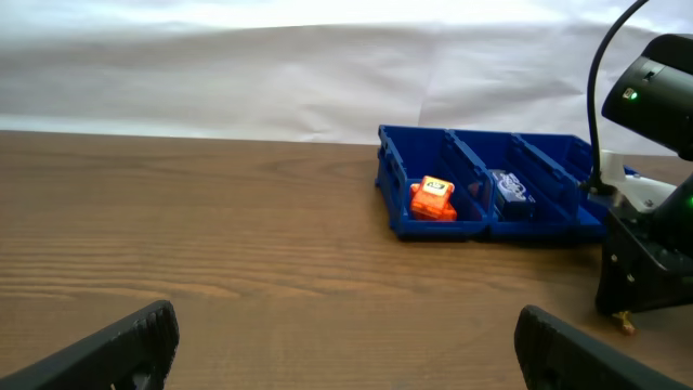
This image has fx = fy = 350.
(1) Give the depth of the blue three-compartment tray at <444, 230> relative to the camera.
Solution: It's about 0.384 m away.
(2) How big is the sideways gap from the hand to the blue three-compartment tray at <444, 230>, and which way?
Solution: Approximately 0.098 m to the right.
